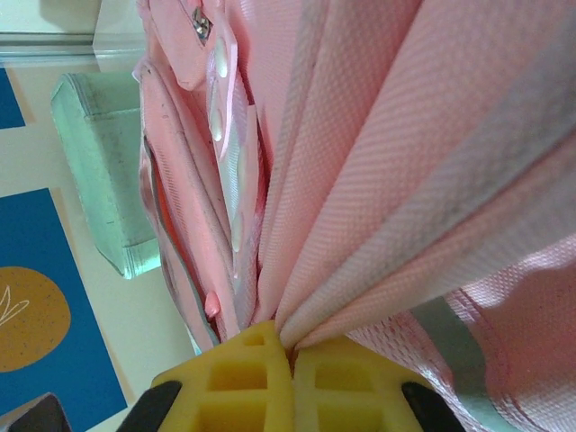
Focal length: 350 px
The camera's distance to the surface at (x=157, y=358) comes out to 66.2 centimetres.
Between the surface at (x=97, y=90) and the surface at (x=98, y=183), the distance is 10.6 centimetres.
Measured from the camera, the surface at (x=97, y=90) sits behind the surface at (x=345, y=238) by 31.7 centimetres.
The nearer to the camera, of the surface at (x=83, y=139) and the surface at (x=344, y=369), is the surface at (x=344, y=369).
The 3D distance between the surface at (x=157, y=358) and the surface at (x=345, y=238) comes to 70.0 centimetres.
